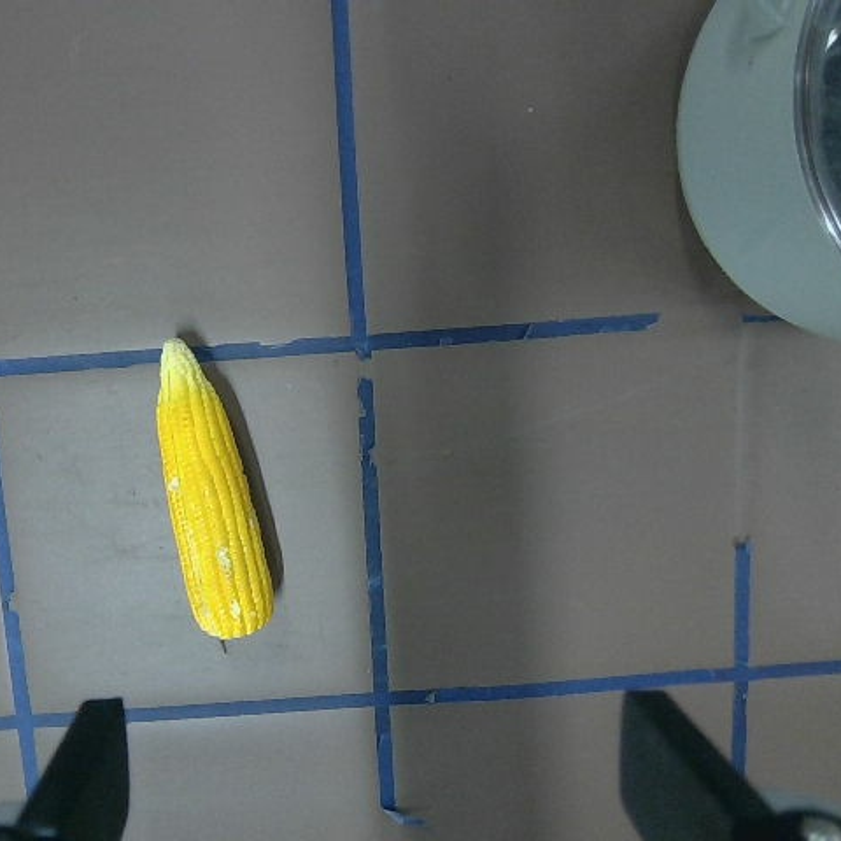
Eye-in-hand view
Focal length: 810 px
1. How far must I translate sideways so my jaws align with the lid? [cm] Answer in JSON. Count right as positive.
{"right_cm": 22.6}
2. How far must I translate sideways so my jaws align with the corn? [cm] Answer in JSON. Positive means right.
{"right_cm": -6.7}
3. How far forward until the jaws are level with the corn? [cm] Answer in JSON.
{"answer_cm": 33.3}
4. wrist view, how much up or down to line the jaws with the lid? [cm] Answer in JSON. Use signs: + is up.
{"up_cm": 18.6}
5. How far ahead of your fingertips is the lid, counting only the way the gripper faces? [cm] Answer in JSON.
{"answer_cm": 22.6}
